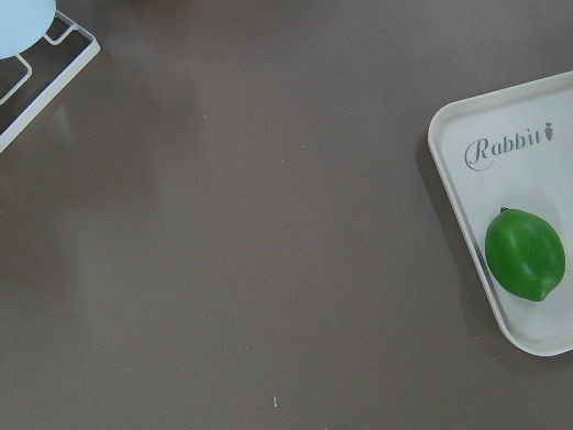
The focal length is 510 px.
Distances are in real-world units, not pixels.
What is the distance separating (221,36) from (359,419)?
0.348 m

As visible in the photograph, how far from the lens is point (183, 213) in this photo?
0.425 m

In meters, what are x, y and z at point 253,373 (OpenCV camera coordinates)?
(-0.025, 0.121, 0.392)

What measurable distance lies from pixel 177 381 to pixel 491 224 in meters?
0.272

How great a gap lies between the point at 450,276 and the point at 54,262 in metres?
0.319

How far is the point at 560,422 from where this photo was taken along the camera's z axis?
383 mm

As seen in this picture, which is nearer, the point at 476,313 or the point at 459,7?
the point at 476,313

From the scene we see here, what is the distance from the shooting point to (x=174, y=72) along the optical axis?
18.11 inches

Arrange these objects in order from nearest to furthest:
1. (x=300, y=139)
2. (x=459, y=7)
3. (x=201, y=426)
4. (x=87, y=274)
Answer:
(x=201, y=426) < (x=87, y=274) < (x=300, y=139) < (x=459, y=7)

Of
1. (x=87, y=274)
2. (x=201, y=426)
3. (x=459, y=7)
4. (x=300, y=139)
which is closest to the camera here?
(x=201, y=426)

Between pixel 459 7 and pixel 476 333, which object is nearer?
pixel 476 333

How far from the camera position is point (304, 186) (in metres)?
0.432

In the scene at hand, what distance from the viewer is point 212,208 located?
0.427 metres

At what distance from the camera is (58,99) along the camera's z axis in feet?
1.484

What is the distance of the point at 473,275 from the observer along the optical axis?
1.353ft

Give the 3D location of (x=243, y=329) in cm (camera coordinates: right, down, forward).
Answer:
(-3.3, 8.9, 40.1)

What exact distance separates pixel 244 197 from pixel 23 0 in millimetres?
211

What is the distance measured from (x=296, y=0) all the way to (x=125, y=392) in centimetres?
37.1

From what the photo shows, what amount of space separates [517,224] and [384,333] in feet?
0.432

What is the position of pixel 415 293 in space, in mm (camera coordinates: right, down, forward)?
(103, 63, 409)

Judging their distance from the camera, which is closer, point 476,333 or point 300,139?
point 476,333

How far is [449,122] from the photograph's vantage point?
447 mm

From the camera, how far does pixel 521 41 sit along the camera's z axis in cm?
47.1
